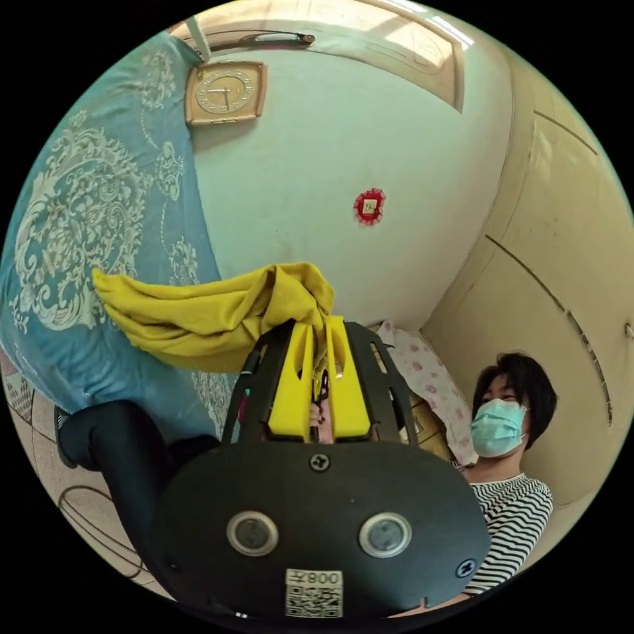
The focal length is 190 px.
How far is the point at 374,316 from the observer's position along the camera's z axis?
2309mm

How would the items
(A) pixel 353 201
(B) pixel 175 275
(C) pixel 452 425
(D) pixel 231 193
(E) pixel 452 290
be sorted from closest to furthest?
(B) pixel 175 275 < (D) pixel 231 193 < (A) pixel 353 201 < (C) pixel 452 425 < (E) pixel 452 290

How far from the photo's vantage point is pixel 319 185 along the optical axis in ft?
3.37

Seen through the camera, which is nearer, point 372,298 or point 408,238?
point 408,238

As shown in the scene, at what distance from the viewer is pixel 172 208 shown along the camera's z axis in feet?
1.62

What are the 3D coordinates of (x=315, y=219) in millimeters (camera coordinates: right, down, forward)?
(-34, -741, 1206)

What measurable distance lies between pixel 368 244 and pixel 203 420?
64.68 inches

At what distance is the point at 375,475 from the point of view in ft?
0.14

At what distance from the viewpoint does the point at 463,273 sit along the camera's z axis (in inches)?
81.10

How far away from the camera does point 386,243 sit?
5.024ft

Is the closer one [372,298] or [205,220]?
[205,220]

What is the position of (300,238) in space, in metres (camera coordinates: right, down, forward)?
(-0.142, -0.630, 1.283)

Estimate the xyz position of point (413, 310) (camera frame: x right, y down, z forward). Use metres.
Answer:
(1.354, -0.188, 2.489)

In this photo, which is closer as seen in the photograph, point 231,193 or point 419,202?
point 231,193

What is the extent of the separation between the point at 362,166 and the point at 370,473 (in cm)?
147.7

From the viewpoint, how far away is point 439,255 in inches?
71.36

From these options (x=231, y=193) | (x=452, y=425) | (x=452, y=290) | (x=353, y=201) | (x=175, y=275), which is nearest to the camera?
(x=175, y=275)

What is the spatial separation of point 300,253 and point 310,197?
0.44m

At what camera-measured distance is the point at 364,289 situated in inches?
74.87

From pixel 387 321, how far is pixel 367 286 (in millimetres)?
759

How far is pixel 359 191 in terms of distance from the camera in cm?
111.7

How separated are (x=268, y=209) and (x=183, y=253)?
0.66m

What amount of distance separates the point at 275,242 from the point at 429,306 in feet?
7.88
